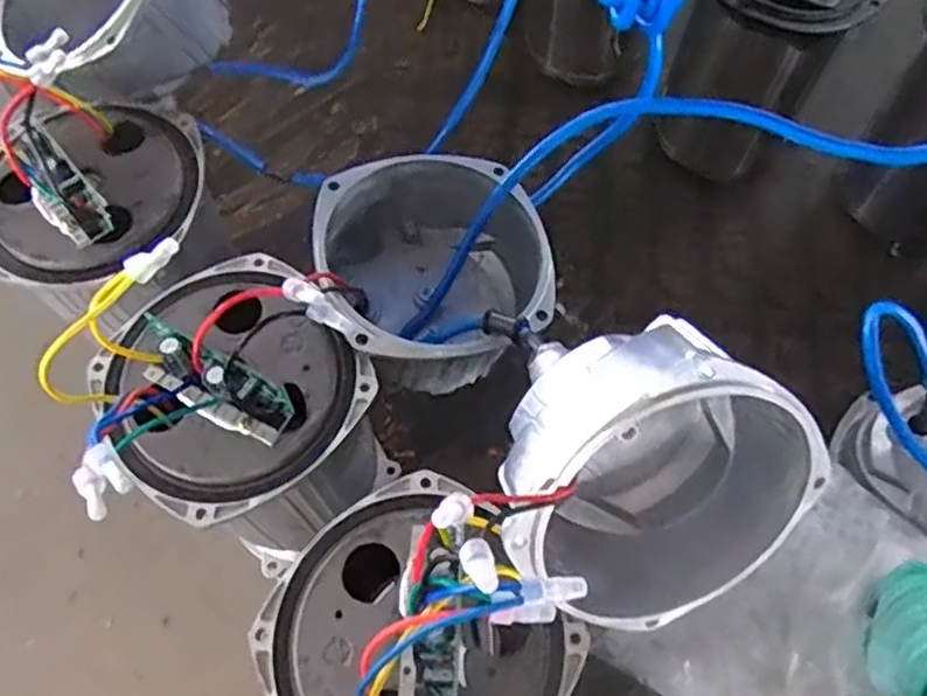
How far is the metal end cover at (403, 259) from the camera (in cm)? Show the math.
Opposite edges: (315, 268), (554, 268)
Real span: about 14.4 cm
Apparent span = 554 - 315 = 239 px
Focal length: about 740 px
Distance = focal length * real span / apparent span = 740 * 14.4 / 239 = 44.6 cm
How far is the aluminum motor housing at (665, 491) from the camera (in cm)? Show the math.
Opposite edges: (498, 473), (829, 473)
Real span: about 15.7 cm
Apparent span = 829 - 498 = 331 px
Distance = focal length * real span / apparent span = 740 * 15.7 / 331 = 35.1 cm
